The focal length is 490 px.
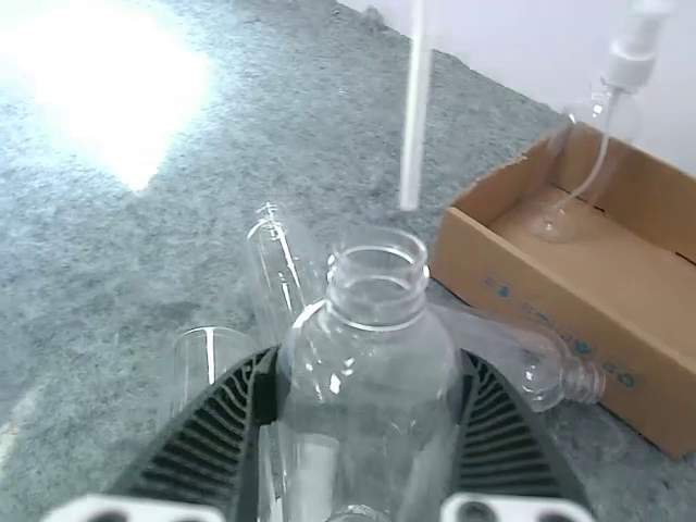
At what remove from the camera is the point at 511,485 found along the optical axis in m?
0.08

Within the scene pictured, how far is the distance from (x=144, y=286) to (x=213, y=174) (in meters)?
0.10

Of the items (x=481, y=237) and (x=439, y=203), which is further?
(x=439, y=203)

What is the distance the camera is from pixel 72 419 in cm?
21.9

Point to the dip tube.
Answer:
(413, 108)

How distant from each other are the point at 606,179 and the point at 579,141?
0.04 metres

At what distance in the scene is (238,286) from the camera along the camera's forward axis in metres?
0.28

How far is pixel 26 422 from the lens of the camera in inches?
8.47

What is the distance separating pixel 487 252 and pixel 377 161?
6.03 inches

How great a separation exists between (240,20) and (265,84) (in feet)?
0.43

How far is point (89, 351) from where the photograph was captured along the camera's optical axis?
241 mm

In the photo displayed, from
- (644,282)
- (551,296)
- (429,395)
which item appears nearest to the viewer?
(429,395)

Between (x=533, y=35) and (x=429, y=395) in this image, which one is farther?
(x=533, y=35)

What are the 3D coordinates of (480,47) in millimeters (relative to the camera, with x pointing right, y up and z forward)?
(121, 213, 489)

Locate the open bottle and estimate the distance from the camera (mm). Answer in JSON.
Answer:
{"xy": [370, 347], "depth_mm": 112}

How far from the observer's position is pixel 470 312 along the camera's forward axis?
0.28 meters

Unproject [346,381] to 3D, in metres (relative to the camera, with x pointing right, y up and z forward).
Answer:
(-0.003, -0.027, 0.110)

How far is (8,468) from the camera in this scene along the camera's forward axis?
7.94 inches

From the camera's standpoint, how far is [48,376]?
230mm
